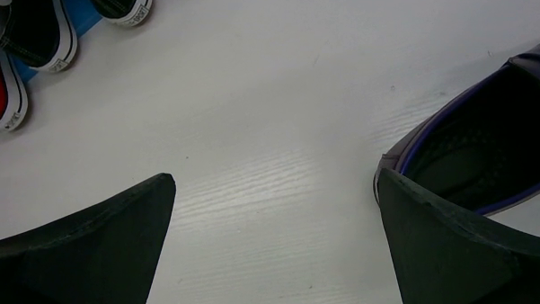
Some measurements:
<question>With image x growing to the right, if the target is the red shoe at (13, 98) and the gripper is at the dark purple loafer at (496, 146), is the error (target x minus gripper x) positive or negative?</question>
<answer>Negative.</answer>
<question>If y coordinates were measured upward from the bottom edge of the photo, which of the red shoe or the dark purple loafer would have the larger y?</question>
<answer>The red shoe.</answer>
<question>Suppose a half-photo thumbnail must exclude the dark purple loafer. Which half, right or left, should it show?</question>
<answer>Left.</answer>
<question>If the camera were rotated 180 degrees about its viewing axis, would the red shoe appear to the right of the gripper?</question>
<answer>Yes.</answer>
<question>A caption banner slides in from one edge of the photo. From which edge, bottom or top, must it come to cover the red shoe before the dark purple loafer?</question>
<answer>Top.</answer>
